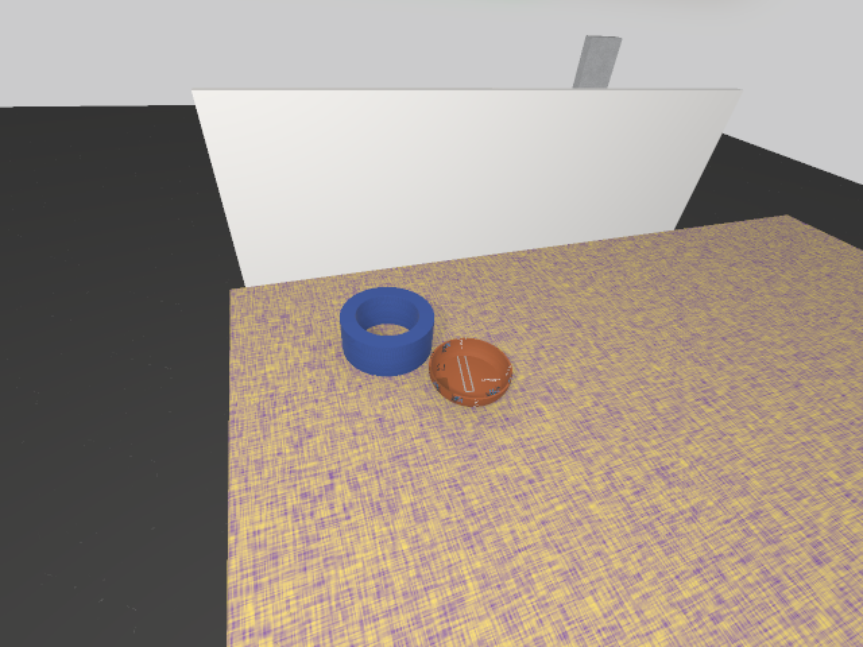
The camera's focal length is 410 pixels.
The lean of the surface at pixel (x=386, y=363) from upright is 0°.
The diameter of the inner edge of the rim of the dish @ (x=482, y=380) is 9.0 centimetres.
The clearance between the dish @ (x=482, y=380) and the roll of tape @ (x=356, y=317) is 1.2 centimetres.
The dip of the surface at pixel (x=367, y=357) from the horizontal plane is 90°.
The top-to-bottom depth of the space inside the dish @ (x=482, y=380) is 2.1 centimetres.
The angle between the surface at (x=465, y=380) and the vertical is 90°.
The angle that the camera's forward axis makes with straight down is 49°.
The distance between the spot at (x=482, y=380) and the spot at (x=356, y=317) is 16.8 centimetres.
